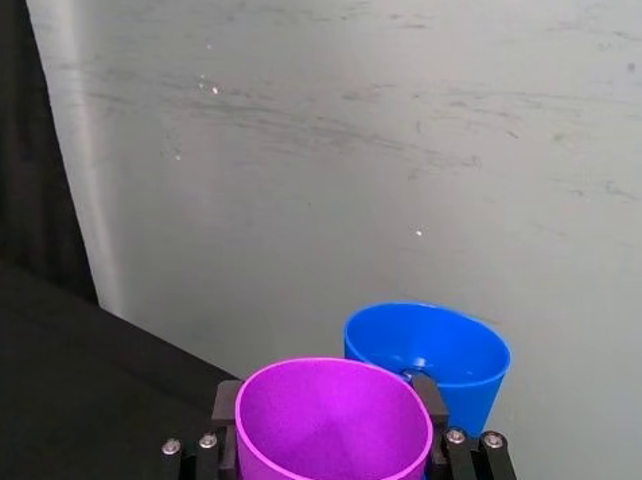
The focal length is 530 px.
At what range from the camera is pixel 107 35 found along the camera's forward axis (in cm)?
82.5

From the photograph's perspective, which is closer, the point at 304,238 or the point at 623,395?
the point at 623,395

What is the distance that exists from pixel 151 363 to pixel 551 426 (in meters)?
0.482

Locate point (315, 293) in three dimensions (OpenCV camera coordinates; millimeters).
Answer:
(-9, 78, 780)

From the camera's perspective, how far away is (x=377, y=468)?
16.5 cm

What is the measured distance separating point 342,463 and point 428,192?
1.610 ft

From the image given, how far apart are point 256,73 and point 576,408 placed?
22.35 inches

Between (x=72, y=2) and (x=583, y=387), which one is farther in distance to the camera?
(x=72, y=2)

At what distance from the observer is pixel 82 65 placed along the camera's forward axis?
88.2cm

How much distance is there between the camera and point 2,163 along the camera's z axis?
83.6cm

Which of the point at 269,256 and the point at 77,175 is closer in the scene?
the point at 269,256

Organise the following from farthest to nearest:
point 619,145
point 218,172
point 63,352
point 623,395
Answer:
1. point 218,172
2. point 623,395
3. point 619,145
4. point 63,352

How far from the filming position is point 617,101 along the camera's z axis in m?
0.499

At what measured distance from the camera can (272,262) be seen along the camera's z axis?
0.804m

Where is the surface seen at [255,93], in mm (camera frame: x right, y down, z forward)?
(-90, -199, 710)

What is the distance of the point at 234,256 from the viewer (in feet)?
2.767

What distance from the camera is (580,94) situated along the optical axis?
20.16 inches

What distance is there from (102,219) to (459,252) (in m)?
0.696

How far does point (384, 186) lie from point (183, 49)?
14.15 inches

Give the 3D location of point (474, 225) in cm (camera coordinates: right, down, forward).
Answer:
(17.4, -1.7, 61.4)

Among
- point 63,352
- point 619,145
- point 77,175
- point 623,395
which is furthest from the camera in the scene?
point 77,175

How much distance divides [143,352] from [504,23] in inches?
18.51

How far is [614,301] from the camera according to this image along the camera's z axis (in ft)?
1.853
